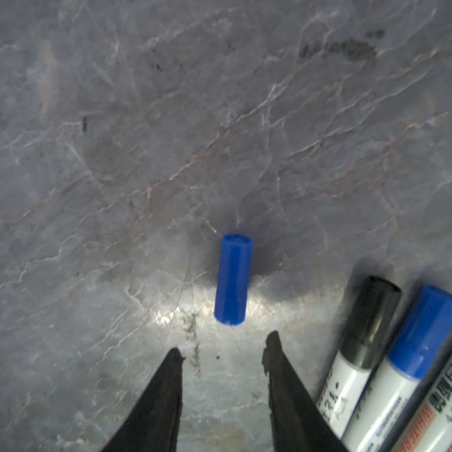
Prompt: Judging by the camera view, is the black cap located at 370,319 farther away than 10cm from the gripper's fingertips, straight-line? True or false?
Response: False.

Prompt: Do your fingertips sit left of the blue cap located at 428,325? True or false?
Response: True.

